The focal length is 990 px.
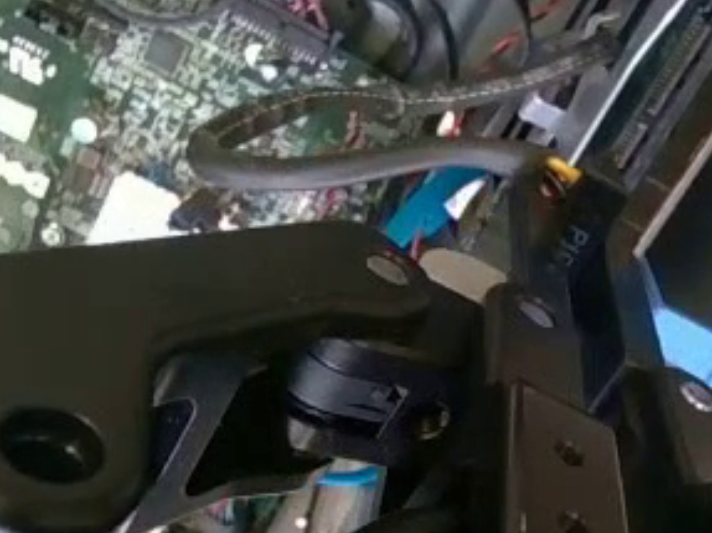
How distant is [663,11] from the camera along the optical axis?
19.2cm

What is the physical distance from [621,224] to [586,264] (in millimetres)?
11

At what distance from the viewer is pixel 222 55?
334 millimetres

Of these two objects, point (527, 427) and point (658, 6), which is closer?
point (527, 427)

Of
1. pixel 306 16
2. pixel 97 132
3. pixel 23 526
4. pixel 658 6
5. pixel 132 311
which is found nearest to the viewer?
pixel 23 526

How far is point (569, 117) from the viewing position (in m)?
0.231

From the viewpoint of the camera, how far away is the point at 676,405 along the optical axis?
0.118 metres

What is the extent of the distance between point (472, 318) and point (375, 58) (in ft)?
0.745

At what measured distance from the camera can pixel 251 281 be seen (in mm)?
102

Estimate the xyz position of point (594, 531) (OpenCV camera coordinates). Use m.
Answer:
(0.021, 0.023, 0.083)

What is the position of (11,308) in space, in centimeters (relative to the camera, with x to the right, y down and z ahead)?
(-2.7, 0.4, 8.4)

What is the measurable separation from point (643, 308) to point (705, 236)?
0.173 meters

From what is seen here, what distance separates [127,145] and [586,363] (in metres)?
0.245

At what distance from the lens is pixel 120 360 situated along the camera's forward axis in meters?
0.084

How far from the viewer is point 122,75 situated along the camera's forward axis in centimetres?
34.1

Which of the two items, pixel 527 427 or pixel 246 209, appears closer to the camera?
pixel 527 427

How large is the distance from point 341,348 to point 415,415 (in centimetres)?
1.3

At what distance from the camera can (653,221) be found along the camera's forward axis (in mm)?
205

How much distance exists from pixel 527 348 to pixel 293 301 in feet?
0.098

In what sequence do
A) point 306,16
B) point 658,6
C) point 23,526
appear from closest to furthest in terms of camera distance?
point 23,526 → point 658,6 → point 306,16

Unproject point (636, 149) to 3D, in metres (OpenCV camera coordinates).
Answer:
(0.058, -0.024, 0.199)

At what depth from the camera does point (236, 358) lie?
0.097 meters

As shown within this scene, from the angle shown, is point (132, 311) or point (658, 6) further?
point (658, 6)
